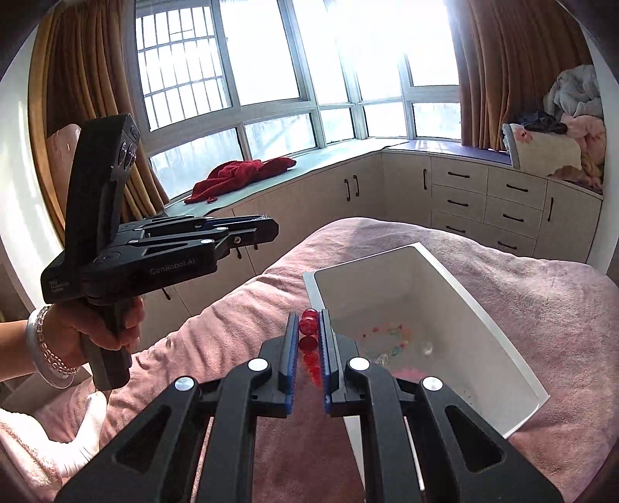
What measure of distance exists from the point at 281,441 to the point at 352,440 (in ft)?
0.454

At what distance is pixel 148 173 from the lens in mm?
990

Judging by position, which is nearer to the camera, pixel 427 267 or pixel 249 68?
pixel 427 267

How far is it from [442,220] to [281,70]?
163.1cm

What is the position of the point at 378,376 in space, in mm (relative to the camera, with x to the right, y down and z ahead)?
(23, 40, 70)

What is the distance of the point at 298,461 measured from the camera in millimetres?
200

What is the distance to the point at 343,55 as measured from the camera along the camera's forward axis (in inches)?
64.27

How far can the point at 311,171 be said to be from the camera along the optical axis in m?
1.095

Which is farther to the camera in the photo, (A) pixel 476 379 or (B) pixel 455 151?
(B) pixel 455 151

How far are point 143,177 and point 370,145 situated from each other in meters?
1.482

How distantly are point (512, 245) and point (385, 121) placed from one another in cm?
154.2

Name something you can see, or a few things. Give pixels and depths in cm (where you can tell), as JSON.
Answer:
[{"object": "bin", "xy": [465, 329], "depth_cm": 22.6}, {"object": "pink blanket", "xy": [560, 301]}, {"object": "red bead bracelet", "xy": [308, 328]}]

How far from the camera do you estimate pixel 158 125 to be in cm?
128.5

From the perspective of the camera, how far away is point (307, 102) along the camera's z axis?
1.614m

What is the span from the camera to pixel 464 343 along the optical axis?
0.754 ft

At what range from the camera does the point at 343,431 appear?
0.223 meters

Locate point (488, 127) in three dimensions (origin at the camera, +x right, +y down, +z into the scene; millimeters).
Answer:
(1173, -854, 1055)

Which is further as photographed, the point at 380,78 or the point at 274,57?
the point at 380,78
